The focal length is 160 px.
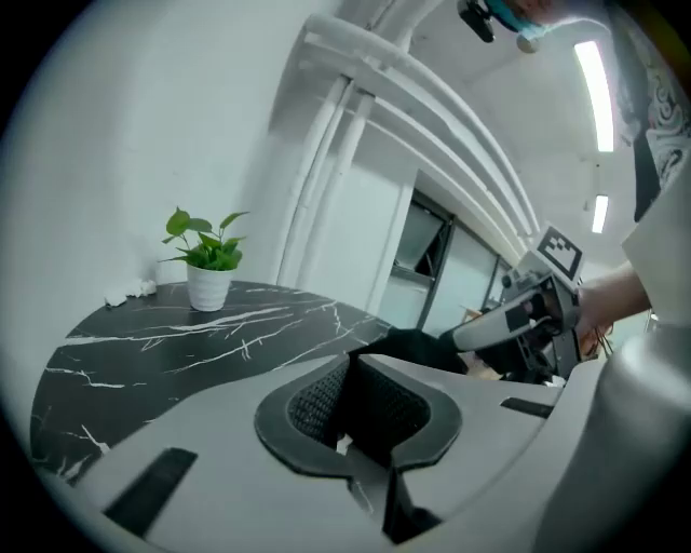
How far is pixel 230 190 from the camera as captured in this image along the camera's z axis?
2.053ft

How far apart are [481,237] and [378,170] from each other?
1987 millimetres

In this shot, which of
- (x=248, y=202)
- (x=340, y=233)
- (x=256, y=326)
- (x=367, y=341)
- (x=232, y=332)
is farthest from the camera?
(x=340, y=233)

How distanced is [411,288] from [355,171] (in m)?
1.343

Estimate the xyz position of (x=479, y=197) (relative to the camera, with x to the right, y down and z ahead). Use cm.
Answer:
(144.8, -87.1, 140.3)

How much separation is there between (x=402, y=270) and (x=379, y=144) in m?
1.178

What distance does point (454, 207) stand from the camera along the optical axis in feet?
5.074

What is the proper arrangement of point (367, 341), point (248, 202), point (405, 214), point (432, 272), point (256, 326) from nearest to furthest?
point (256, 326), point (367, 341), point (248, 202), point (405, 214), point (432, 272)

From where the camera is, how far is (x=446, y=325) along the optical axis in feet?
6.962

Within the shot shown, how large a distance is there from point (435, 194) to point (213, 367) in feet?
6.270

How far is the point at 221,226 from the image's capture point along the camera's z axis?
0.263 meters

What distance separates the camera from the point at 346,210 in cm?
101.1

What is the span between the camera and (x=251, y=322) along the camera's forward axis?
1.061 ft

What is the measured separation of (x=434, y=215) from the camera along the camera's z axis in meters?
1.648

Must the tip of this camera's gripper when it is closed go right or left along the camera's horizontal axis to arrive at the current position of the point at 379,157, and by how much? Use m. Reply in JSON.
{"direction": "right", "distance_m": 0.216}

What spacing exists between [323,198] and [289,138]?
0.493 meters

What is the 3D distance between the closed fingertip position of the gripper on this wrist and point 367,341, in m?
0.321

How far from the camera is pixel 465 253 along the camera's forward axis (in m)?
1.934

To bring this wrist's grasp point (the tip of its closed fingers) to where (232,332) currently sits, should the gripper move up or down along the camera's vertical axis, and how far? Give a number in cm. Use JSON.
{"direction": "down", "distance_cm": 5.5}

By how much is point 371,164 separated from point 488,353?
1219mm

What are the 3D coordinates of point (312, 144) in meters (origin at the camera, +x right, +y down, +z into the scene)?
(-0.181, -0.672, 0.688)

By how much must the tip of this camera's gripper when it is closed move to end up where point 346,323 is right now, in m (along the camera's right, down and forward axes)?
(-0.014, 0.091, 0.374)

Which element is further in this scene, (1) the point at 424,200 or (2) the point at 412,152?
(1) the point at 424,200

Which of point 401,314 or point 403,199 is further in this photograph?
point 401,314

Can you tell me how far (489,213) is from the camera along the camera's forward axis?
1.577m

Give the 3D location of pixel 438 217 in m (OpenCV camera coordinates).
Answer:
(1.045, -0.676, 1.683)

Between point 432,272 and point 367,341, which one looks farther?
point 432,272
